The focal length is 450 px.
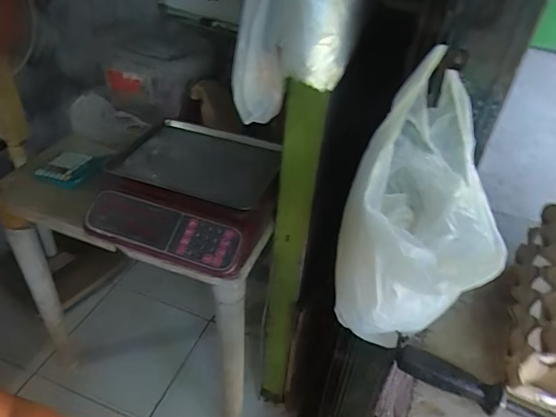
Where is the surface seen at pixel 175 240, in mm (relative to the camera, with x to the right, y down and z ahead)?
(-183, 58, 804)

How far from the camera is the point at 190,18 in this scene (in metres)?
1.239

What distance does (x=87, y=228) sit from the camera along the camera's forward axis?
856mm

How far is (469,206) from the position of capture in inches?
21.33

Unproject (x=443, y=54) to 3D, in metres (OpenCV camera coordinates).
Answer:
(0.200, -0.187, 0.545)

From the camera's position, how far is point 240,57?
60.5 centimetres

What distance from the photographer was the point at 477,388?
0.537 m

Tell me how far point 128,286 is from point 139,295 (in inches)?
2.19

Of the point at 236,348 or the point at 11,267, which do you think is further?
the point at 11,267

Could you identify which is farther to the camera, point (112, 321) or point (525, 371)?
point (112, 321)

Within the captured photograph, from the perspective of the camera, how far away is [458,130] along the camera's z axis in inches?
22.51

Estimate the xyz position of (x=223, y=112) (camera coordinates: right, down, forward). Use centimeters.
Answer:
(-12.9, -22.8, 106.2)

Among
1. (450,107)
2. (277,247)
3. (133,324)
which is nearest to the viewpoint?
(450,107)

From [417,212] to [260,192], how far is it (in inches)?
14.13

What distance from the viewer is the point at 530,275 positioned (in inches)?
26.32

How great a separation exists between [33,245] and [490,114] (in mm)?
978

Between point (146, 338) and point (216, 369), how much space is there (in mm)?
280

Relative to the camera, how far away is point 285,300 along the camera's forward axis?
1.077m

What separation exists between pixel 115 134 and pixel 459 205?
860 mm

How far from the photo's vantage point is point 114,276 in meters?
1.645

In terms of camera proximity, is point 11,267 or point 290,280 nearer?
point 290,280

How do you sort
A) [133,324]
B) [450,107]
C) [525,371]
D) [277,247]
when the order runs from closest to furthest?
[525,371]
[450,107]
[277,247]
[133,324]

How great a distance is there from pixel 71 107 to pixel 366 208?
98.7 cm
